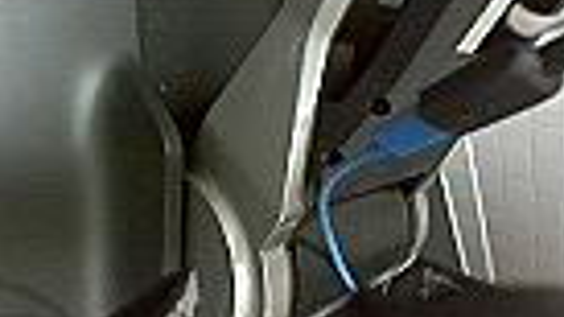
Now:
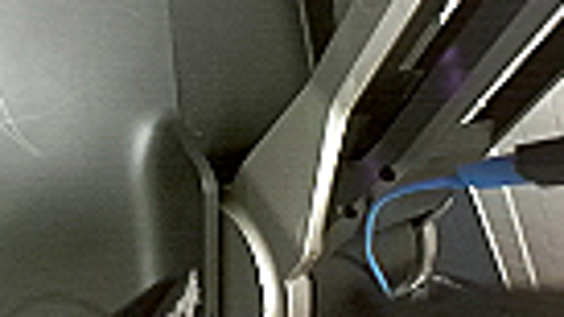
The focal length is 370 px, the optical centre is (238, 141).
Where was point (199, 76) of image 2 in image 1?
[168, 18]
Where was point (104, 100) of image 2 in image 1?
[41, 33]
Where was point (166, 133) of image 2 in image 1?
[122, 82]
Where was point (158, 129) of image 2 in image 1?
[112, 76]
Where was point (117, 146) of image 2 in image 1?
[57, 93]
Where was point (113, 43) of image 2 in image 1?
out of view
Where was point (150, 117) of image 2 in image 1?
[102, 60]
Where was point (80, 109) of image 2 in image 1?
[6, 41]
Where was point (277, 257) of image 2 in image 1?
[254, 237]
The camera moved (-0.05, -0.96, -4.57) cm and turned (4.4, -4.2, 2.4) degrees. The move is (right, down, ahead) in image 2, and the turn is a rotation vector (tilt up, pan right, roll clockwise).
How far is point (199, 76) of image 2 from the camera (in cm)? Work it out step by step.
Match in image 1: (168, 18)
Lens distortion: small
Corrected for the turn = (168, 18) rotated by (-4.4, 4.2, -2.4) degrees = (193, 52)
Parallax in y = 52 - 76 = -24 px
Pixels from centre = 52 - 141 = -89 px
Depth = (focal length * move down - pixels from centre * move ahead) / parallax = (370 * (-0.96) - (-89) * (-4.57)) / (-24) = (-355.2 - 406.73) / (-24) = -761.93 / (-24) = 31.7 cm
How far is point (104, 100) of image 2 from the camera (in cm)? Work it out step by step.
Match in image 1: (41, 33)
Lens distortion: small
Corrected for the turn = (41, 33) rotated by (-4.4, 4.2, -2.4) degrees = (74, 74)
Parallax in x = 74 - 104 = -30 px
Pixels from centre = 74 - 238 = -164 px
Depth = (focal length * move right - pixels from centre * move ahead) / parallax = (370 * (-0.05) - (-164) * (-4.57)) / (-30) = (-18.5 - 749.48) / (-30) = -767.98 / (-30) = 25.6 cm
